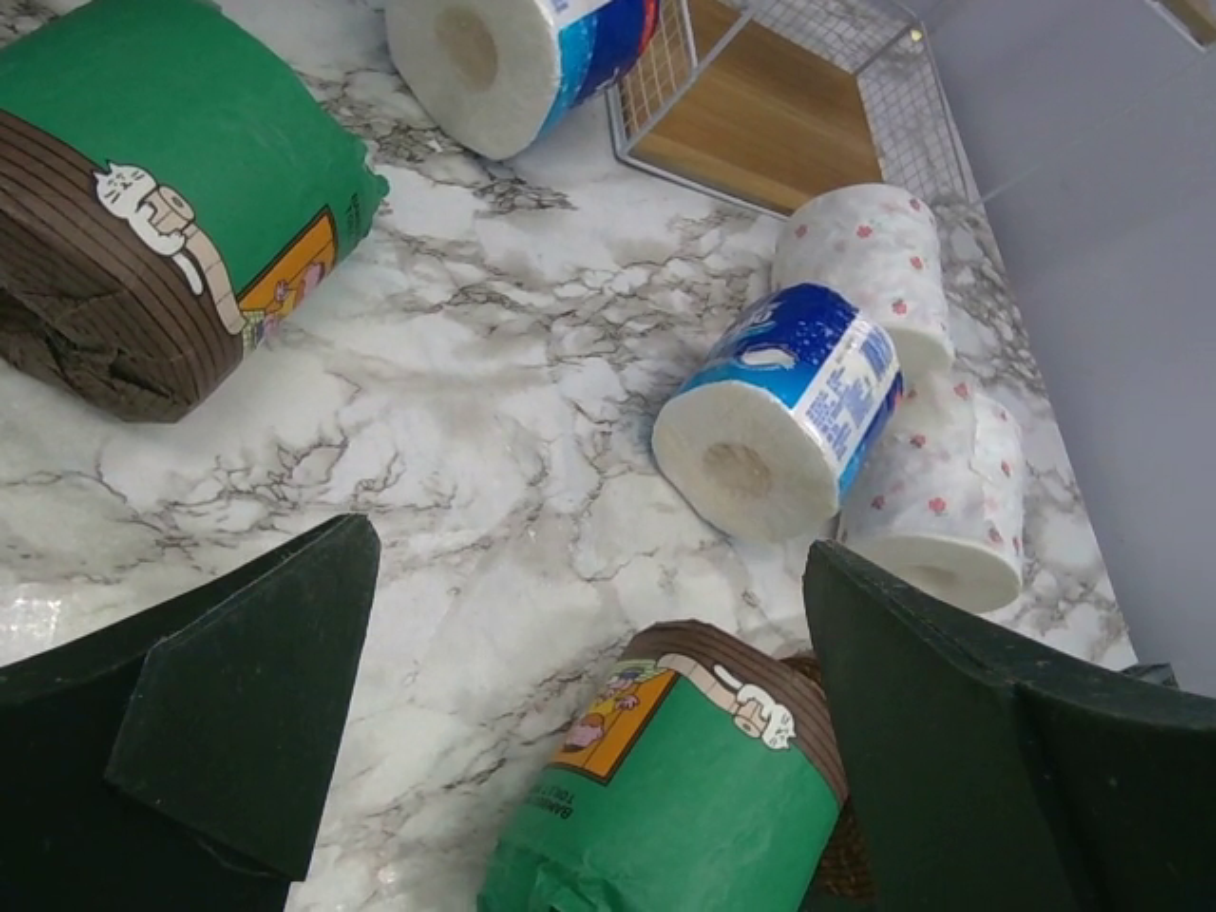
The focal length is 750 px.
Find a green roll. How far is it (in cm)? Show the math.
Pixel: (690, 793)
Opposite edges: (558, 753), (816, 863)
Size in pixels = √((816 - 558)² + (863 - 753)²) = 280 px
True size ≈ 11.1 cm
Depth = focal length × true size / size in pixels = 750 × 11.1 / 280 = 29.7 cm
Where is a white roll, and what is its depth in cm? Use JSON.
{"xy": [496, 67], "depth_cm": 37.5}
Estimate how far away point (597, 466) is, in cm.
41.3
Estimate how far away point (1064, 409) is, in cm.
76.9
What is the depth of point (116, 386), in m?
0.256
